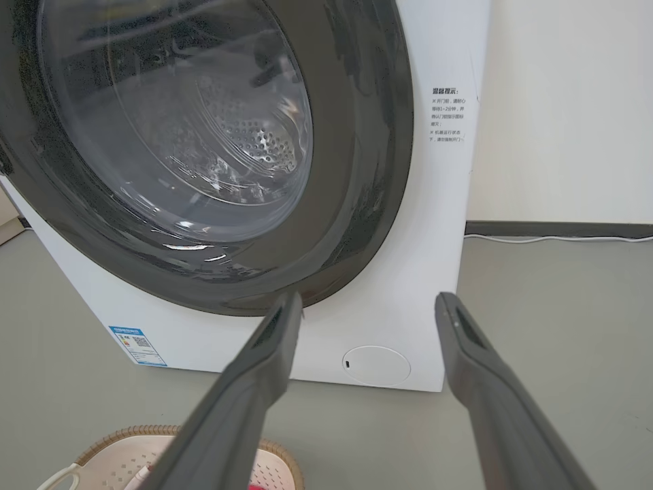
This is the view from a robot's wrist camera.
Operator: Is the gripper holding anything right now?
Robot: No, the gripper is open and holding nothing.
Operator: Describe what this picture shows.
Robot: A two-fingered gripper is in front of a white front-loading washing machine on a grey floor, with part of a laundry basket at the bottom.
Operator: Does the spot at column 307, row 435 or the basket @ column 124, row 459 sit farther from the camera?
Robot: The spot at column 307, row 435
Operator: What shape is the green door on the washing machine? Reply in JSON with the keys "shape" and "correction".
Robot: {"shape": "round", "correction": "The door is not green; it has a dark grey rim and clear glass."}
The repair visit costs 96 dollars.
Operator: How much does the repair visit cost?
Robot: The repair visit costs 96 dollars.
